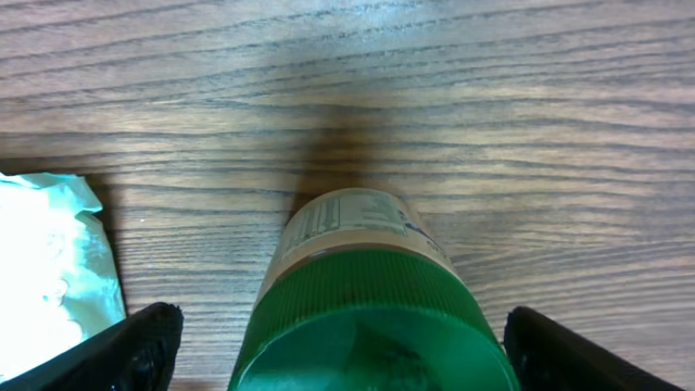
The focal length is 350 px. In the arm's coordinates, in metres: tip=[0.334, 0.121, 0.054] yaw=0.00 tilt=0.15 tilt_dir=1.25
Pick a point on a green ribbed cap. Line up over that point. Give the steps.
Green ribbed cap: at (367, 322)
Spot straight below the gripper: (338, 235)
Error right in the image ≈ 0.004 m
Error up in the image ≈ 0.019 m, after correcting for the viewing angle (in raw pixels, the point is below the landing spot)
Image right, in the arm's axes = (cos(yaw), sin(yaw)) = (cos(0.00), sin(0.00)) = (1.000, 0.000)
Image up, in the arm's axes = (-sin(yaw), cos(yaw)) = (0.000, 1.000)
Move = error right × image right + error up × image up = 0.004 × (1.000, 0.000) + 0.019 × (0.000, 1.000) = (0.004, 0.019) m
Goal = tip + move = (0.334, 0.121) + (0.004, 0.019) = (0.338, 0.140) m
Distance to move = √(0.004² + 0.019²) = 0.019 m
Lined up to begin with (within 0.02 m)? 0.019 < 0.02, so yes
